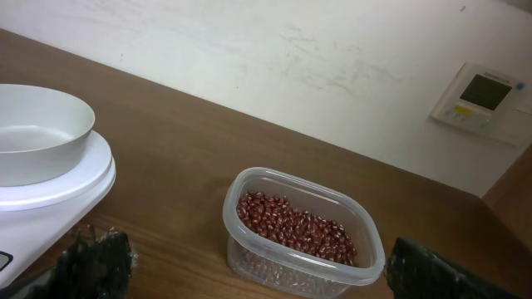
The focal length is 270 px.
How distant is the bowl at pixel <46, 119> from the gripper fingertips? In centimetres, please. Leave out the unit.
31.7
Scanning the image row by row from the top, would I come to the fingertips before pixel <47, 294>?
yes
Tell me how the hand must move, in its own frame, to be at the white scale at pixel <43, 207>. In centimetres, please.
left by 19.8 / down by 7.6 / forward by 12.3
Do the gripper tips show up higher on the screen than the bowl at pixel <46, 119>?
no
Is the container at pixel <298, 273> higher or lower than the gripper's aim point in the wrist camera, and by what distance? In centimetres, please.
down by 13.4
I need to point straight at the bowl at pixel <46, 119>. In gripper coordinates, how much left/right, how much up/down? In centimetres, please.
left by 23.9 / down by 2.1
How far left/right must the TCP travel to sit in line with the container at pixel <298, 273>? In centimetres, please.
right by 3.1
